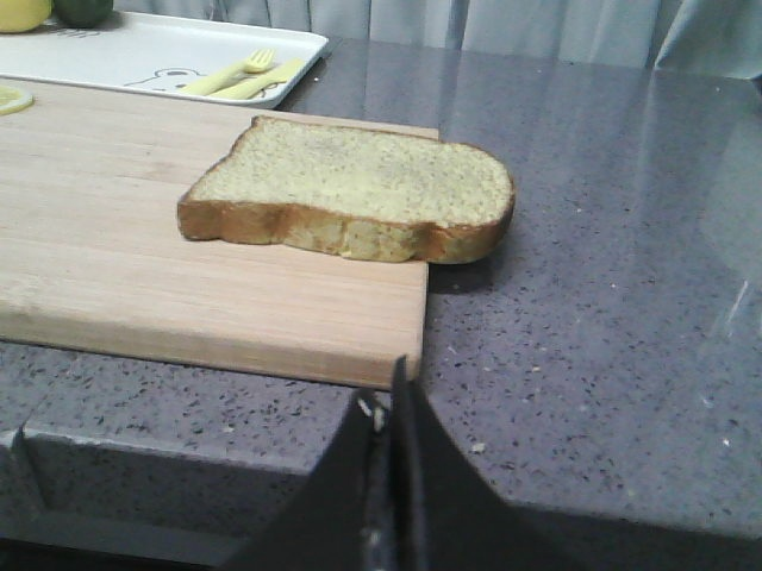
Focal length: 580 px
Operator: What's the offset between my fingertips and the bread, per axis of my own frame?
Robot: 1.9 centimeters left; 1.1 centimeters up; 16.7 centimeters forward
